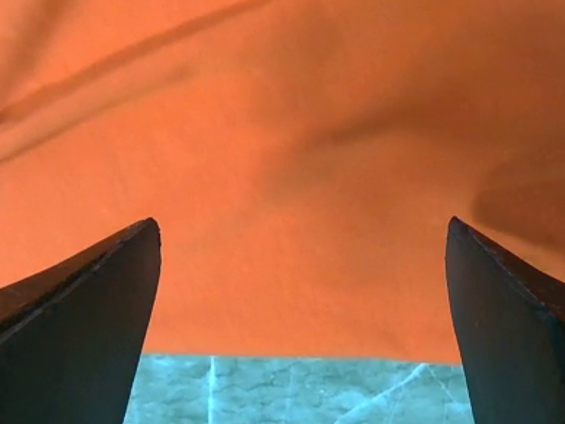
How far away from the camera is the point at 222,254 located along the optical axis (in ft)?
0.696

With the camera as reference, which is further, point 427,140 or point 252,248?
point 252,248

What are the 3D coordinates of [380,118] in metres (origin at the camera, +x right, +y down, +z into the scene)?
(0.029, -0.027, 0.164)

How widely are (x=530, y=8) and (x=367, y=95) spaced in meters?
0.049

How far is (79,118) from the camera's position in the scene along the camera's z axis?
0.206 meters

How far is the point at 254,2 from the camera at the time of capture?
0.161m

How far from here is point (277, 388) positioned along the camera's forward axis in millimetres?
238

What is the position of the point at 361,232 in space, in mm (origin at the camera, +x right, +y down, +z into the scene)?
(26, 6, 186)

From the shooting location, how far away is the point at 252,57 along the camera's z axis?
0.557 ft

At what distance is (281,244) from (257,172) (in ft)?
0.090

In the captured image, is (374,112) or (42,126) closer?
(374,112)

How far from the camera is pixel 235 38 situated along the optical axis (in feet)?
0.554

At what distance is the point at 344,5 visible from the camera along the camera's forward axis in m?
0.152

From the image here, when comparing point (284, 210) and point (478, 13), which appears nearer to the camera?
point (478, 13)

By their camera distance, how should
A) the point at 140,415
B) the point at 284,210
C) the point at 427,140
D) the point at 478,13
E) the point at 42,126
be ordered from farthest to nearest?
the point at 140,415, the point at 42,126, the point at 284,210, the point at 427,140, the point at 478,13

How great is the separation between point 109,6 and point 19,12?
0.121 feet

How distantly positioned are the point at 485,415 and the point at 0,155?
0.657 ft

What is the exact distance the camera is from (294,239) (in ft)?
0.647

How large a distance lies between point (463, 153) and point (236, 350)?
124 mm

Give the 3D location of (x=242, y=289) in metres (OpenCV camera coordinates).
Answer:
(-0.015, 0.028, 0.217)

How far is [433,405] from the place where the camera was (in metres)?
0.212

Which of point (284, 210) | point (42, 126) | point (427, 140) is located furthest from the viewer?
point (42, 126)

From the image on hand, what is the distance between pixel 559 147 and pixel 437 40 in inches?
1.74
